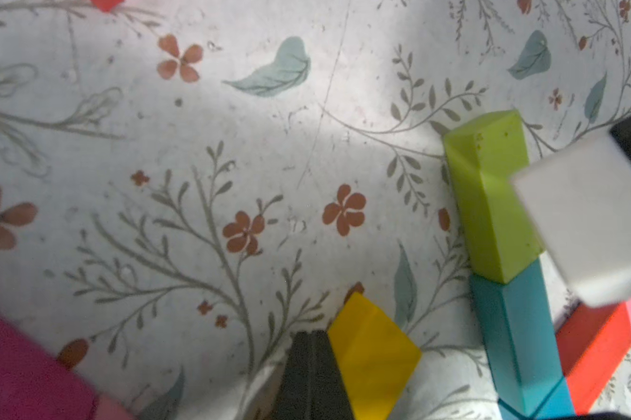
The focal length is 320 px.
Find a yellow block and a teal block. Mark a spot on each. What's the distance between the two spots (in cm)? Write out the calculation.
Yellow block: at (376, 353), depth: about 10.1 cm
Teal block: at (513, 307), depth: about 12.9 cm
Difference across the image: about 6.1 cm
Depth difference = 12.9 - 10.1 = 2.8 cm
Straight-line distance = sqrt(difference across the image^2 + depth difference^2) = sqrt(6.1^2 + 2.8^2) = 6.7 cm
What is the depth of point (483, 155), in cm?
11.8
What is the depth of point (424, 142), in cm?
12.5
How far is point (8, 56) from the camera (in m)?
0.071
